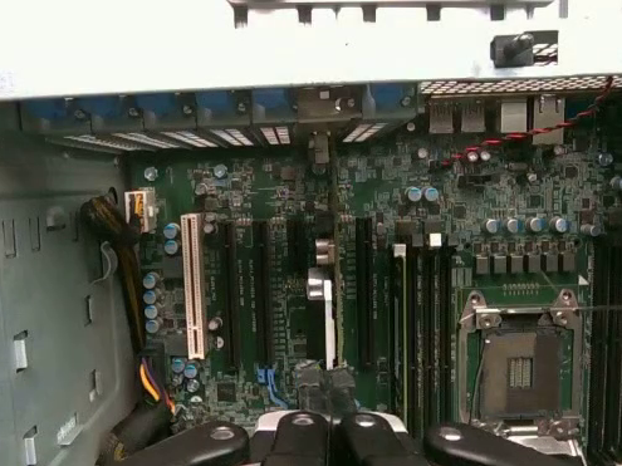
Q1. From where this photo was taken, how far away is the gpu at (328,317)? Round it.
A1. ~0.22 m

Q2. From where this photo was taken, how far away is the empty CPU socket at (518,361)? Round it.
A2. ~0.31 m

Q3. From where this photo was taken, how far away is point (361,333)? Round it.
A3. ~0.30 m

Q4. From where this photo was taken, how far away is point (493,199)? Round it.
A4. ~0.30 m

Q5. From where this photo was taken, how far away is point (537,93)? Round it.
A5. ~0.26 m

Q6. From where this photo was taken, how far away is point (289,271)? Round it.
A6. ~0.30 m

